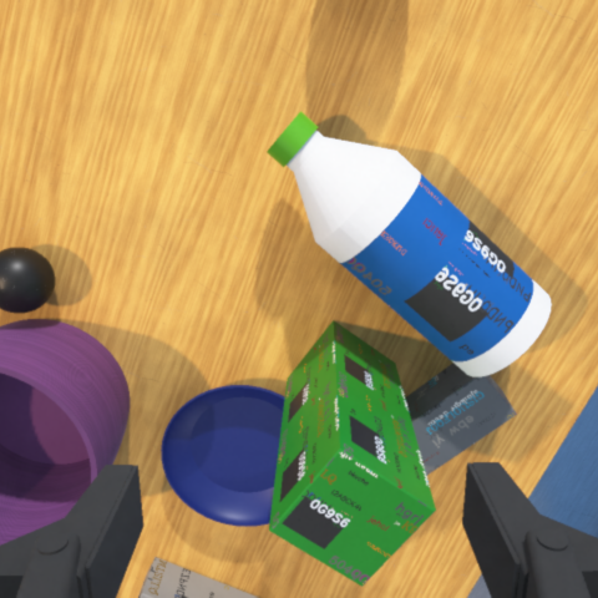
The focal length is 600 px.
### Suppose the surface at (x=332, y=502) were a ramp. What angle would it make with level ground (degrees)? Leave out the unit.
0

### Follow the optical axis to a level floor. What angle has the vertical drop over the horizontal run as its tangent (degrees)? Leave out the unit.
71

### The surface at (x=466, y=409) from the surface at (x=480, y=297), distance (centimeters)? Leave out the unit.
9.5

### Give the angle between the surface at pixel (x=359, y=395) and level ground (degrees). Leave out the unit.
90

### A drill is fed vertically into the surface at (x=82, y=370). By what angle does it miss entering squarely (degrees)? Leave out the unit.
87

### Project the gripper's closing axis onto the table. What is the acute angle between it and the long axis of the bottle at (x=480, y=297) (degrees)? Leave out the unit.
42

